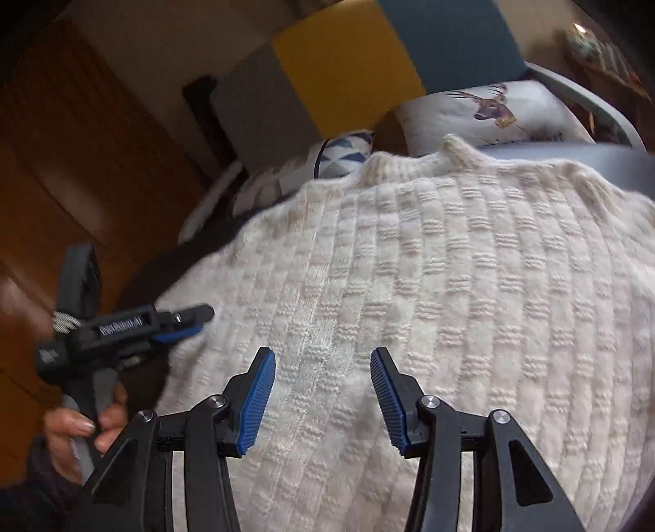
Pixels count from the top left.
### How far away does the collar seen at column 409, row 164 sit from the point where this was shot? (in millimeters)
~217 mm

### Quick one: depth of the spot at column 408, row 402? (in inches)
~3.0 in

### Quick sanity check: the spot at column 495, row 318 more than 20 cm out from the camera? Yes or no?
no

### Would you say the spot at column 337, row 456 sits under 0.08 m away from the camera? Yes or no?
no

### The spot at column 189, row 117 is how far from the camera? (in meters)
~1.013 m

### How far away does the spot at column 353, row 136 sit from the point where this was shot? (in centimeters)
~63.4 cm

